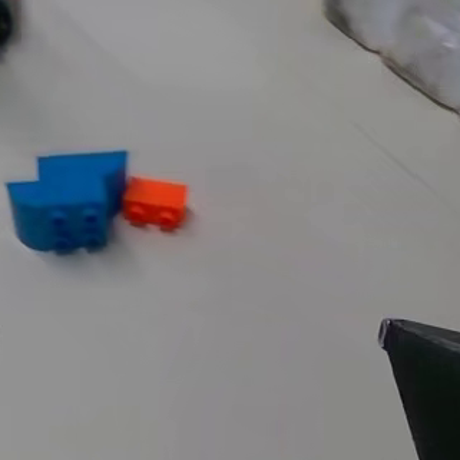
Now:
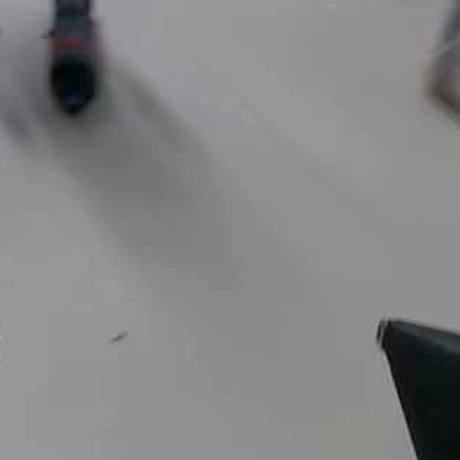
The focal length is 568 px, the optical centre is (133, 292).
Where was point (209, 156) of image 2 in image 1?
[113, 81]
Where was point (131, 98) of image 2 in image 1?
[43, 33]
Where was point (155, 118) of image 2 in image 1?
[64, 50]
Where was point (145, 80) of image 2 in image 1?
[57, 17]
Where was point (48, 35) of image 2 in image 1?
out of view
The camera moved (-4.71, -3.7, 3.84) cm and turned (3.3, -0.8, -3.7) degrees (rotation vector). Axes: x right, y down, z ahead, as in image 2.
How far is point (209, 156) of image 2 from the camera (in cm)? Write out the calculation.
Match in image 1: (113, 81)
Lens distortion: small
Without the rotation = (113, 81) rotated by (-3.3, 0.8, 3.7) degrees = (134, 117)
Shift in x = 134 - 209 = -75 px
Pixels from centre = 134 - 133 = 1 px
Depth = (focal length * move right - pixels from centre * move ahead) / shift = (568 * (-4.71) - 1 * 3.84) / (-75) = (-2675.28 - 3.84) / (-75) = -2679.12 / (-75) = 35.7 cm
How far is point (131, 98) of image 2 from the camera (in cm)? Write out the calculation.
Match in image 1: (43, 33)
Lens distortion: small
Without the rotation = (43, 33) rotated by (-3.3, 0.8, 3.7) degrees = (69, 67)
Shift in x = 69 - 131 = -62 px
Pixels from centre = 69 - 133 = -64 px
Depth = (focal length * move right - pixels from centre * move ahead) / shift = (568 * (-4.71) - (-64) * 3.84) / (-62) = (-2675.28 - (-245.76)) / (-62) = -2429.52 / (-62) = 39.2 cm
